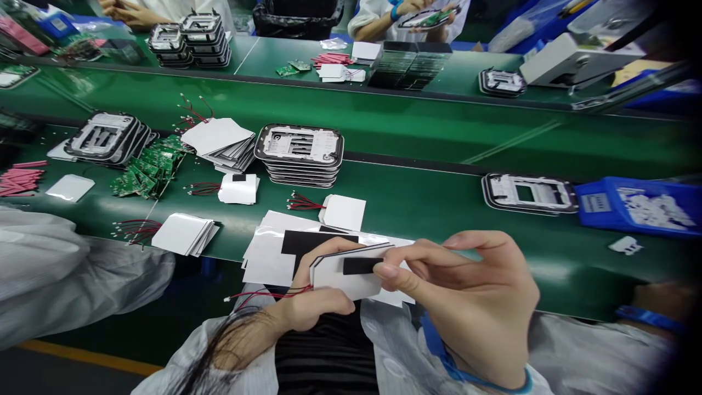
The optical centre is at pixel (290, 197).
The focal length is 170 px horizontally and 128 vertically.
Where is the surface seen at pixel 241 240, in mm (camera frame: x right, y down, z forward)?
(-106, 123, 369)

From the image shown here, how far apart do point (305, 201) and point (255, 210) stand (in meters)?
0.116

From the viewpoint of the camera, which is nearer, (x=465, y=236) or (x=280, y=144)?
(x=465, y=236)

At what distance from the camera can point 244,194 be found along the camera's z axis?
38.4 centimetres

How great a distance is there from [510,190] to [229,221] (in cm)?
65.7

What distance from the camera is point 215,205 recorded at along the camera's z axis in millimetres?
400

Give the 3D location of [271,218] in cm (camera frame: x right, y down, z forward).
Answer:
(-4.3, 6.4, 37.7)

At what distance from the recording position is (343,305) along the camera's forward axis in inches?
5.16

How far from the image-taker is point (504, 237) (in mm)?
114

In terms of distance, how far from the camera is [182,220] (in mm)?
338

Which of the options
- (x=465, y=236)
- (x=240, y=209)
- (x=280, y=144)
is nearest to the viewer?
(x=465, y=236)

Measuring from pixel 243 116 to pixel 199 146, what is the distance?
10.23 inches

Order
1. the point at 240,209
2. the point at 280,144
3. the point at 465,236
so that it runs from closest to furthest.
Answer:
the point at 465,236
the point at 280,144
the point at 240,209

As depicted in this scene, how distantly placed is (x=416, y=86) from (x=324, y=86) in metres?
0.287

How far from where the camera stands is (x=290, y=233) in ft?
1.163

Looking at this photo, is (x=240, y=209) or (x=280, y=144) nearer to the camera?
(x=280, y=144)

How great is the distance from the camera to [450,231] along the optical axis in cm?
97.4

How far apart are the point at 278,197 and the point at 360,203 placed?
18.0cm

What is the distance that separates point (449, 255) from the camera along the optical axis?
0.135 metres

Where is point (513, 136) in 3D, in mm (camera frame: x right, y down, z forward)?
(841, -307, 645)

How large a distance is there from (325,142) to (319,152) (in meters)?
0.033

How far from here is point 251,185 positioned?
38.7cm
